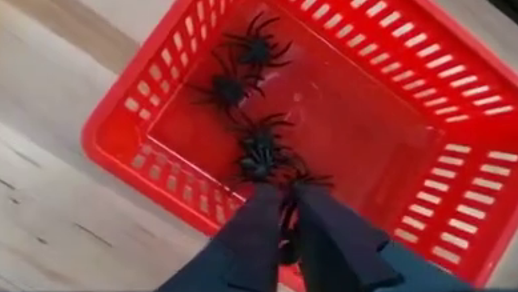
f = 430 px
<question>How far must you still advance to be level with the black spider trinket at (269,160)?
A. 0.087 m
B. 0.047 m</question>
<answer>A.</answer>
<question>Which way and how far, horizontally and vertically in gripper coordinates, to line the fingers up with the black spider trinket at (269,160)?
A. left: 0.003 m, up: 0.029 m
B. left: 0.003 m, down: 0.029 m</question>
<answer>B.</answer>
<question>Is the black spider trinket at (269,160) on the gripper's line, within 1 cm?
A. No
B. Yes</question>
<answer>A.</answer>
